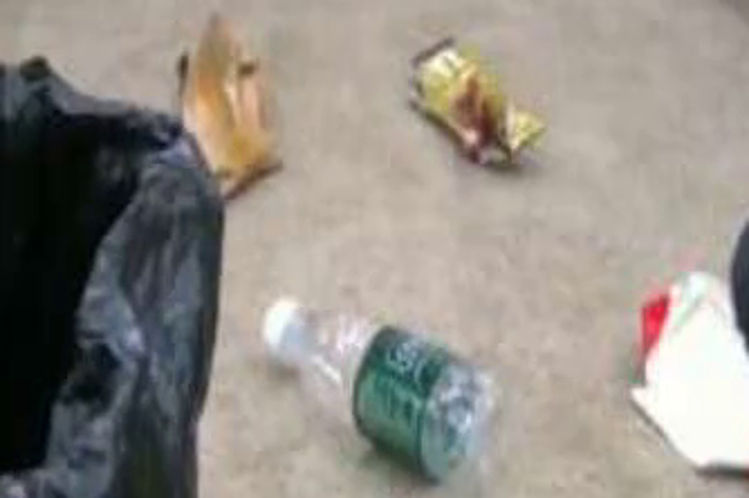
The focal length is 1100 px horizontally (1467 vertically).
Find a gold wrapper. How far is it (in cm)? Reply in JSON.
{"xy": [474, 102], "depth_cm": 103.4}
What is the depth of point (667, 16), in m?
1.226
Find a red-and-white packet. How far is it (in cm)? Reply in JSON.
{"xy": [705, 377], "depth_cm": 71.0}
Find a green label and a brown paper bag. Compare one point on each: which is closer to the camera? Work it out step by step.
Green label: at (389, 386), depth ≈ 68.2 cm
Brown paper bag: at (229, 106), depth ≈ 98.9 cm
Compare the depths: 68.2 < 98.9
Answer: green label
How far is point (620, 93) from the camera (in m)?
1.088
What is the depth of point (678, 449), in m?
0.705
